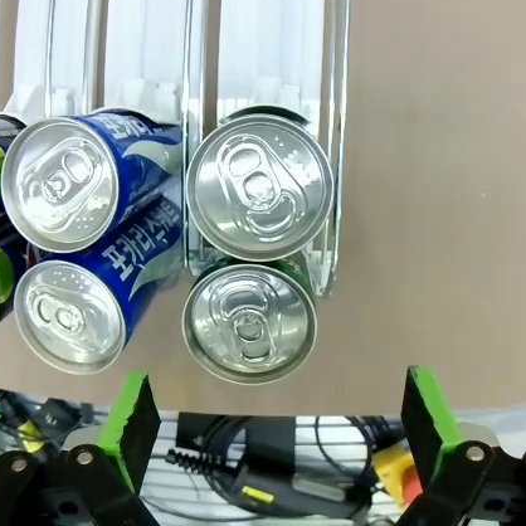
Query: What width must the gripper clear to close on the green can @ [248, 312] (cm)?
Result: To fit around the green can @ [248, 312], the fingers should spread 5.0 cm.
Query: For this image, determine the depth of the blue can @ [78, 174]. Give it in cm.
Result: In camera coordinates, the blue can @ [78, 174] has a depth of 15.4 cm.
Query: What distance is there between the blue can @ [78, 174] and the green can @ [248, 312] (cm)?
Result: Measured point to point, the blue can @ [78, 174] and the green can @ [248, 312] are 8.1 cm apart.
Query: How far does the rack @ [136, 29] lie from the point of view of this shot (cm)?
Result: From where the picture was taken, the rack @ [136, 29] is about 26.2 cm away.
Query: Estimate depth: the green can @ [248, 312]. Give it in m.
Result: The range from the camera to the green can @ [248, 312] is 0.167 m.
